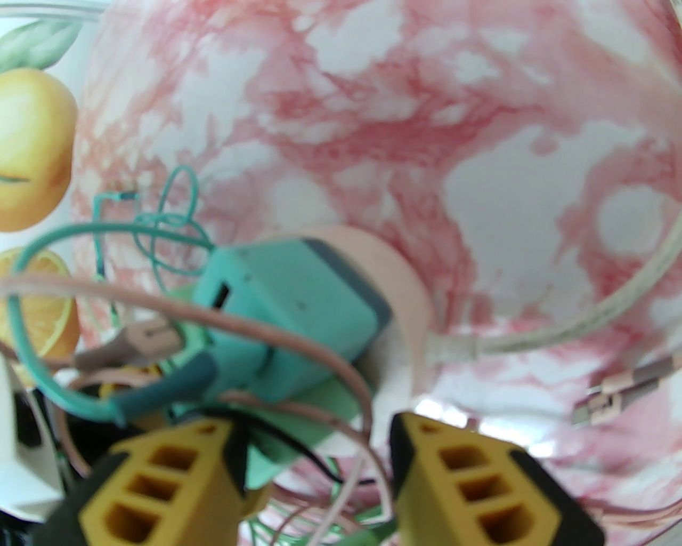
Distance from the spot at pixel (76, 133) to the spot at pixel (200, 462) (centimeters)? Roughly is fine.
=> Approximately 56 centimeters.
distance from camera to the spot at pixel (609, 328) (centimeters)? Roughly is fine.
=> Approximately 9 centimeters.
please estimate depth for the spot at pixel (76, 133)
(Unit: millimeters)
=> Approximately 423 millimeters.
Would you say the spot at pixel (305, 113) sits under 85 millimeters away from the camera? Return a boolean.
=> False
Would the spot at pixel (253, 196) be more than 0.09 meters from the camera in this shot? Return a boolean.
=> True
